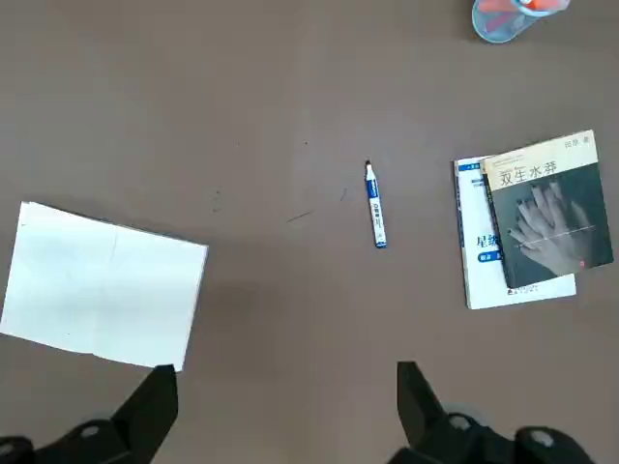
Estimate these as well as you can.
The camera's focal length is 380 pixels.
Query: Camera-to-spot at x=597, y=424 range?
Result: about 24.8 in
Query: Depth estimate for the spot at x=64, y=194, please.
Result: about 22.5 in
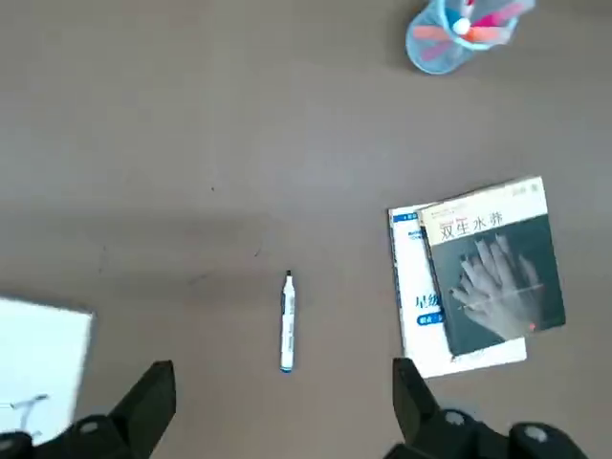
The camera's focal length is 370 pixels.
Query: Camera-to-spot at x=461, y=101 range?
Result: about 19.5 in
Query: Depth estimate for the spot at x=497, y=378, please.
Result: about 20.9 in
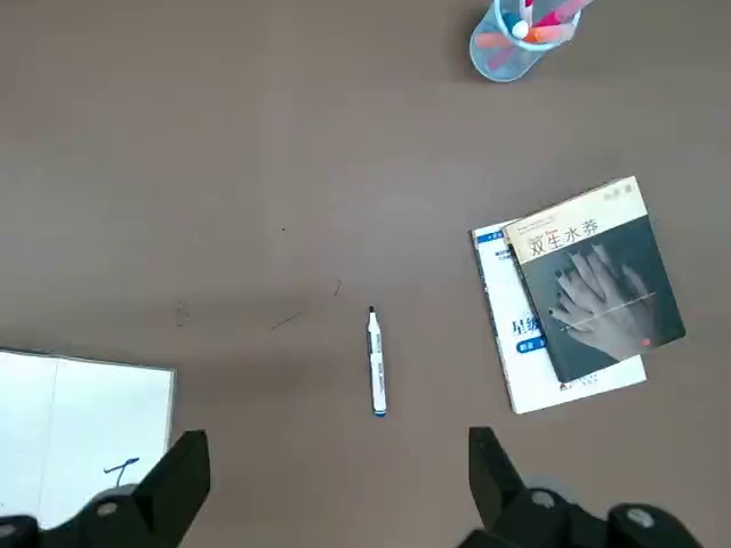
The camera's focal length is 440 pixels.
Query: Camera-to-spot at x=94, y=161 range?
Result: about 20.9 in
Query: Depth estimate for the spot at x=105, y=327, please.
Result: about 21.3 in
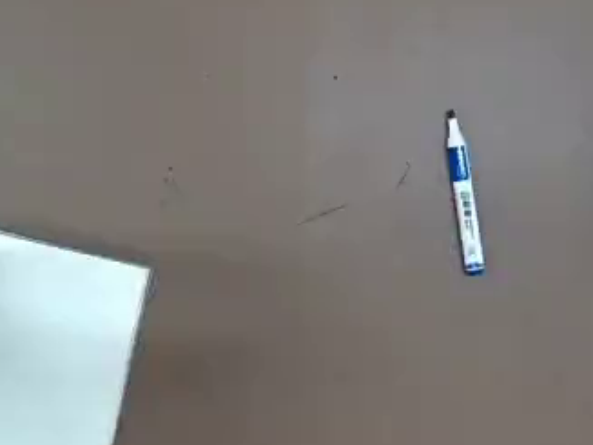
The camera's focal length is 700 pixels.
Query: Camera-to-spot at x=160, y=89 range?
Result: about 23.1 in
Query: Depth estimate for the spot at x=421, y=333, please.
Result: about 23.3 in
